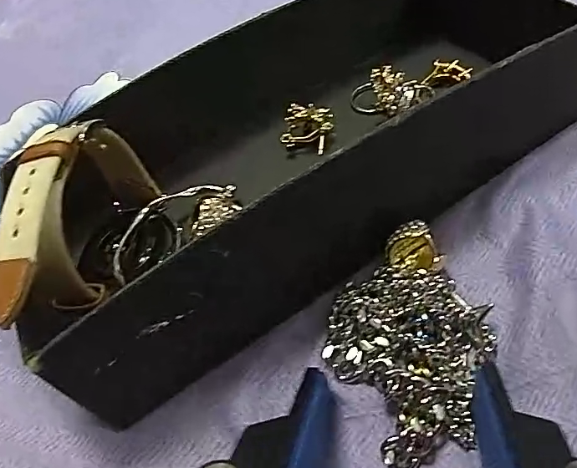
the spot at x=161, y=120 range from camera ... 7.4 in
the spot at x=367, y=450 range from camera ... 4.6 in
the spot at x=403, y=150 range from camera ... 5.1 in
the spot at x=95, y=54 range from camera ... 11.6 in
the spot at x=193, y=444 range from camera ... 5.0 in
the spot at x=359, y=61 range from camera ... 8.4 in
